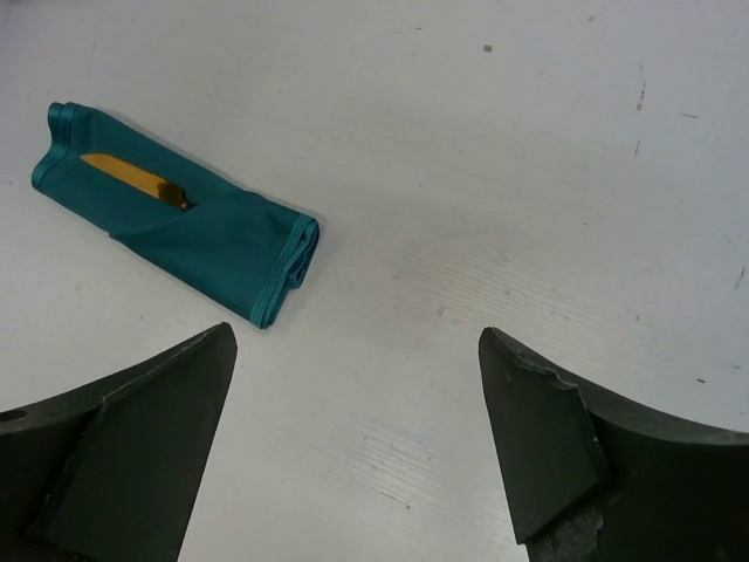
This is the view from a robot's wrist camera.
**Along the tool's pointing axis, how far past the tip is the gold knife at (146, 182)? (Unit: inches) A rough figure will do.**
8 inches.

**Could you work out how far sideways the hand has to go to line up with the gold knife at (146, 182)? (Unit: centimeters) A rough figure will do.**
18 centimeters left to line up with the gold knife at (146, 182).

